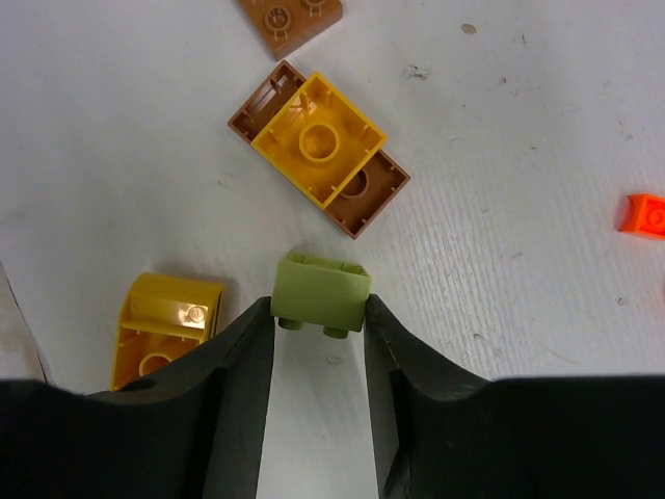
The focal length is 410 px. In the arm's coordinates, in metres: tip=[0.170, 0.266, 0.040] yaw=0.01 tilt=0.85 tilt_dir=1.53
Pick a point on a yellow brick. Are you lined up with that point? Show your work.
Yellow brick: pixel (317, 140)
Going straight down, the gripper lands at: (320, 305)
Gap right in the image: about 0.000 m
Gap up in the image: about 0.056 m
Image right, in the arm's axes = (cos(yaw), sin(yaw)) = (cos(0.01), sin(0.01)) = (1.000, 0.010)
Image up, in the arm's axes = (-sin(yaw), cos(yaw)) = (-0.010, 1.000)
Move = gap right * image right + gap up * image up = 0.000 * (1.000, 0.010) + 0.056 * (-0.010, 1.000) = (-0.001, 0.056) m
Goal = tip + move = (0.170, 0.266) + (-0.001, 0.056) = (0.169, 0.322) m
Distance to move = sqrt((-0.001)^2 + 0.056^2) = 0.056 m
Lined up (within 0.02 m)? 0.056 >= 0.02, so no
